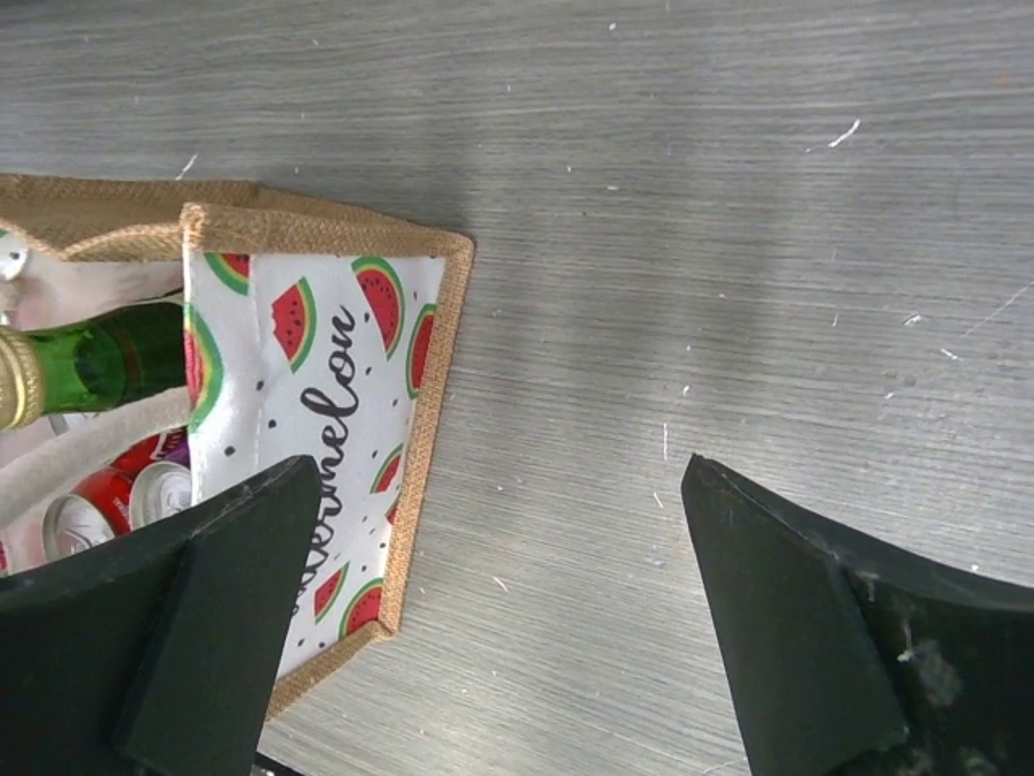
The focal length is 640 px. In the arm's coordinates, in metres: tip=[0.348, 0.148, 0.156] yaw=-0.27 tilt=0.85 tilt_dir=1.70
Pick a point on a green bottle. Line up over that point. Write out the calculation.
Green bottle: pixel (120, 356)
Where the gripper would land: (637, 402)
Error right in the picture ≈ -0.130 m
Error up in the picture ≈ 0.025 m
Picture right, in the arm's axes = (cos(yaw), sin(yaw)) = (cos(-0.27), sin(-0.27)) = (0.964, -0.267)
Picture up, in the arm's axes = (-sin(yaw), cos(yaw)) = (0.267, 0.964)
Move = error right * picture right + error up * picture up = -0.130 * (0.964, -0.267) + 0.025 * (0.267, 0.964) = (-0.119, 0.059) m
New position = tip + move = (0.348, 0.148) + (-0.119, 0.059) = (0.229, 0.207) m
Length of the move = sqrt((-0.119)^2 + 0.059^2) = 0.133 m
Lined up already (within 0.02 m)? 0.133 >= 0.02, so no
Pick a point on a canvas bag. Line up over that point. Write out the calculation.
Canvas bag: pixel (296, 238)
Where the gripper would land: (637, 402)
Error right in the picture ≈ -0.089 m
Error up in the picture ≈ 0.063 m
Picture right, in the arm's axes = (cos(yaw), sin(yaw)) = (cos(-0.27), sin(-0.27)) = (0.964, -0.267)
Picture up, in the arm's axes = (-sin(yaw), cos(yaw)) = (0.267, 0.964)
Move = error right * picture right + error up * picture up = -0.089 * (0.964, -0.267) + 0.063 * (0.267, 0.964) = (-0.069, 0.084) m
New position = tip + move = (0.348, 0.148) + (-0.069, 0.084) = (0.279, 0.232) m
Length of the move = sqrt((-0.069)^2 + 0.084^2) = 0.109 m
Lined up already (within 0.02 m)? 0.109 >= 0.02, so no
